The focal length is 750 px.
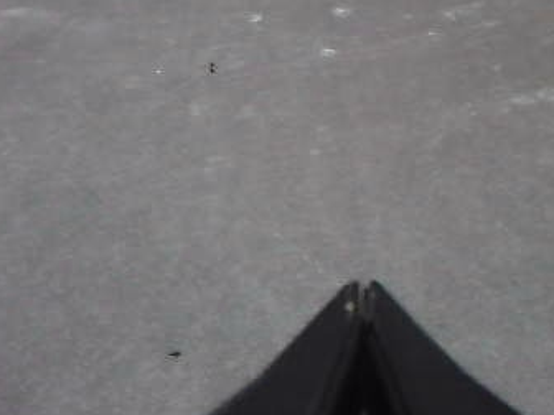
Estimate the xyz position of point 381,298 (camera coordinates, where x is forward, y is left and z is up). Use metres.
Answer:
(0.125, -0.017, -0.015)

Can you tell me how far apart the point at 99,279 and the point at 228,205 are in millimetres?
68

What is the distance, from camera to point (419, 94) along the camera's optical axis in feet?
1.43

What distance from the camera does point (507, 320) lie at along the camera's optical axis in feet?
0.93

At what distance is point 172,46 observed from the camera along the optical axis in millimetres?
518

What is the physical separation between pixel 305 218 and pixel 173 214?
0.205 ft

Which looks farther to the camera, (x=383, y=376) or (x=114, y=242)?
(x=114, y=242)

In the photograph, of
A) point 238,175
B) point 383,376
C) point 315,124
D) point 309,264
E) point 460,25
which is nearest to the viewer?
point 383,376

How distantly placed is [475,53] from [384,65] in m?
0.06

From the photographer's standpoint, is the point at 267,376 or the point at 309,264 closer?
the point at 267,376

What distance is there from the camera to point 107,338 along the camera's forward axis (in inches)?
11.74

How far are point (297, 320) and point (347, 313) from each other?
0.593 feet

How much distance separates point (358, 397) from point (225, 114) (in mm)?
331

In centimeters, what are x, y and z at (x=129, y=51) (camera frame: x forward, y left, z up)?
(51.8, 10.0, 10.6)

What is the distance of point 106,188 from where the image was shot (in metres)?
0.38

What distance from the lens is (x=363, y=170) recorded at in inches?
14.75

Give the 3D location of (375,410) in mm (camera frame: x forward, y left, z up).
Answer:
(110, -14, -30)

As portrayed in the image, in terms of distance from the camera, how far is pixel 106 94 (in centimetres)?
46.6

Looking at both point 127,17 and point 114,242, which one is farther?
point 127,17

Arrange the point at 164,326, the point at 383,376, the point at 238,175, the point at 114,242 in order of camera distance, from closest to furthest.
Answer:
the point at 383,376
the point at 164,326
the point at 114,242
the point at 238,175

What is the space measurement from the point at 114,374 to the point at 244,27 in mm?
321

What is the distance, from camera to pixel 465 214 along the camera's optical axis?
33.8cm

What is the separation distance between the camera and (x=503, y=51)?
1.551 feet
